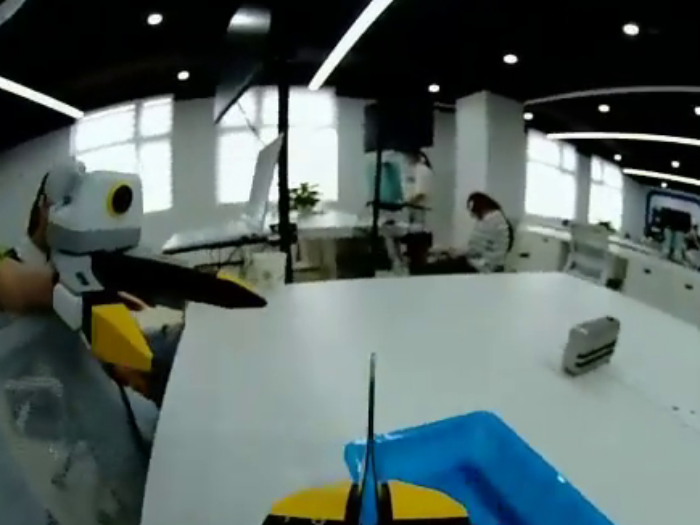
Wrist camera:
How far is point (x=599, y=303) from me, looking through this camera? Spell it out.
seventy centimetres
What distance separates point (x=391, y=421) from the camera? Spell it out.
thirty centimetres
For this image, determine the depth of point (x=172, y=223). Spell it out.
four hundred three centimetres
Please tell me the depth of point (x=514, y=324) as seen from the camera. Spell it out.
fifty-five centimetres
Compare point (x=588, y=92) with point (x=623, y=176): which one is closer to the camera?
point (x=588, y=92)
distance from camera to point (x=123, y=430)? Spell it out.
twenty-two centimetres
